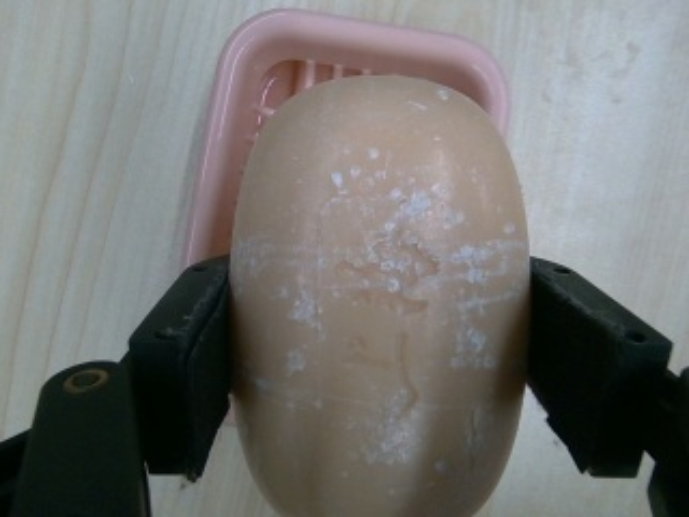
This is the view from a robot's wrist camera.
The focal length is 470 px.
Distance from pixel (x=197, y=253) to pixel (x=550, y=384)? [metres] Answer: 0.101 m.
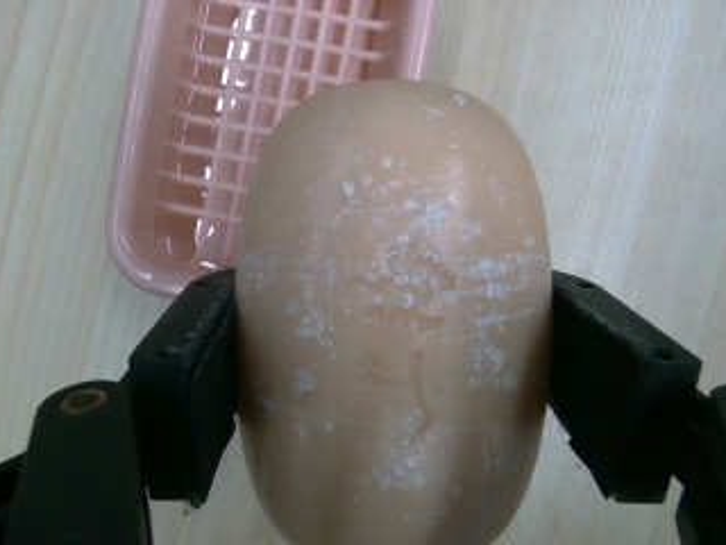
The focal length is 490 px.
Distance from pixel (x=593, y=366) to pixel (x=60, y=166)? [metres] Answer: 0.185 m.
